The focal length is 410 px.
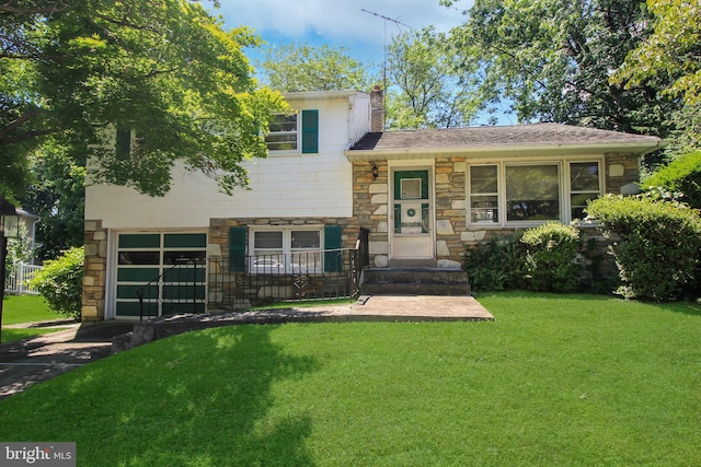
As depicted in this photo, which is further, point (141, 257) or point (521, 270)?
point (141, 257)

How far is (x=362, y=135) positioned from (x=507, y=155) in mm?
3855

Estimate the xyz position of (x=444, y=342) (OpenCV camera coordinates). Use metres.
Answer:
(1.08, 1.26, 4.71)

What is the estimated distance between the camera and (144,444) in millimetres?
3176

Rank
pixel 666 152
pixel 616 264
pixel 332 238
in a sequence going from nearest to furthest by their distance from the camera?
pixel 616 264
pixel 332 238
pixel 666 152

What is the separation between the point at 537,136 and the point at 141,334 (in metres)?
8.89

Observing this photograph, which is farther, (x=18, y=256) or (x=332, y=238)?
(x=18, y=256)

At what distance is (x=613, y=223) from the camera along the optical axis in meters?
7.11

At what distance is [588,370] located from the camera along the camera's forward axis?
402 cm

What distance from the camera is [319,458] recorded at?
9.50 ft

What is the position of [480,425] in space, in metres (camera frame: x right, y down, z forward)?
(1.01, 1.50, 3.20)

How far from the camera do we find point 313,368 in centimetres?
425

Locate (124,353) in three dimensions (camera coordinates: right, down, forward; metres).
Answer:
(-2.88, 1.53, 5.22)

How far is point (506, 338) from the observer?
4.82 metres

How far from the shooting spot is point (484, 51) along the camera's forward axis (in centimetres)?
1848

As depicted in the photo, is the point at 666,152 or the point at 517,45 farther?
the point at 517,45

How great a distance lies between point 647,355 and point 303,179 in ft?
23.6

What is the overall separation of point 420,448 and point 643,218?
19.7 feet

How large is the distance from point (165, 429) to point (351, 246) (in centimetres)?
622

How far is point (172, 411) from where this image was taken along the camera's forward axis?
3.63m

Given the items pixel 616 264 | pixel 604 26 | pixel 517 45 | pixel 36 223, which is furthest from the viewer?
pixel 36 223

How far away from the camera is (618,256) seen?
7.13m

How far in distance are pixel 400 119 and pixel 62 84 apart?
18606 millimetres
